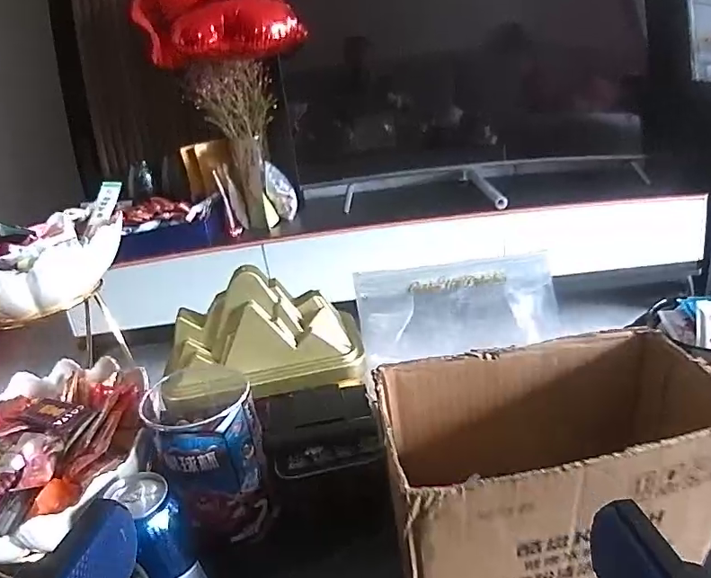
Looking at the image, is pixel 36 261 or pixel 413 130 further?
pixel 413 130

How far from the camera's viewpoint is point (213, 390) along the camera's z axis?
0.490 meters

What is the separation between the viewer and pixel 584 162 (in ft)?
5.417

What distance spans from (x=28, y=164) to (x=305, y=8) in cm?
226.9

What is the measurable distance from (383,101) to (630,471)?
57.53 inches

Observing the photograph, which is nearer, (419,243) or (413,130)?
(419,243)

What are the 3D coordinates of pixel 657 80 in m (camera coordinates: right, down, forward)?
(0.982, -0.713, 1.537)

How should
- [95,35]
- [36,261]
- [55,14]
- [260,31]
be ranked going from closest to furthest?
[36,261], [260,31], [95,35], [55,14]

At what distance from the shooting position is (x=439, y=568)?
11.55 inches

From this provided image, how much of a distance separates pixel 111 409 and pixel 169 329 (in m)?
1.121

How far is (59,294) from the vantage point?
44.5 centimetres

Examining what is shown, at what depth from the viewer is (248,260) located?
4.750 ft

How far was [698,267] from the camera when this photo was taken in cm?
147.2

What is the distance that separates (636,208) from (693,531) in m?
1.283

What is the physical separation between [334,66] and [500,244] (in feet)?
2.302

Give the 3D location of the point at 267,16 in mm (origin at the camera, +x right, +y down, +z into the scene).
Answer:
(-219, -687, 1256)

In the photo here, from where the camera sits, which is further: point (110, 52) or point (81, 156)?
point (81, 156)

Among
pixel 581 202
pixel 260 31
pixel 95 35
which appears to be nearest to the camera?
pixel 260 31

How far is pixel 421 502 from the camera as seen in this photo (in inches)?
10.84

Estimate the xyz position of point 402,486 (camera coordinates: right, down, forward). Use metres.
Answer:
(0.025, 0.105, 0.279)

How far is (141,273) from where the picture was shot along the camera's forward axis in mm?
1438

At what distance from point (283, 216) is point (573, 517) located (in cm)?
136.9

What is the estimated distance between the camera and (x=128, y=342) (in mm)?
1522
